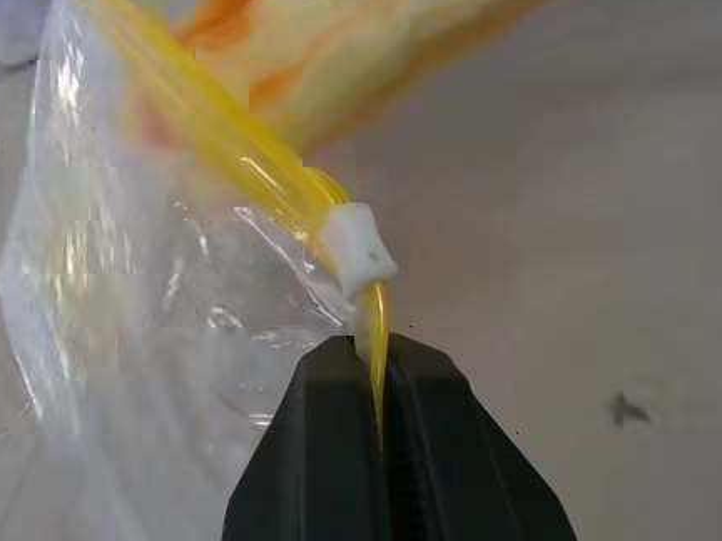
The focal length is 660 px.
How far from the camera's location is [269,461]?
0.226ft

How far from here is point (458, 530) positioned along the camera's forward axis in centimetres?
6.1

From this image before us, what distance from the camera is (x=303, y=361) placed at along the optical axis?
0.265 ft

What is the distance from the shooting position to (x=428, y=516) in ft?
0.203

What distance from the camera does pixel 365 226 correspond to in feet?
0.286

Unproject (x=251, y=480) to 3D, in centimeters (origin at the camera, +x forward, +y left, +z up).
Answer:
(6.7, 1.2, -2.2)

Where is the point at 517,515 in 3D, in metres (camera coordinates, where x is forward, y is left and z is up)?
(0.063, -0.015, -0.024)

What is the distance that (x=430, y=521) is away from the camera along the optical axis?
61 mm

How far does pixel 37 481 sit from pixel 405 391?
7.83 inches

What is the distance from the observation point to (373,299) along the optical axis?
8.5 centimetres

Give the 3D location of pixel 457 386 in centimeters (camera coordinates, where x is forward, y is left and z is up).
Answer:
(7.5, -1.1, -1.3)

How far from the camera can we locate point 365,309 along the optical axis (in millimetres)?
85

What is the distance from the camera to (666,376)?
155 millimetres
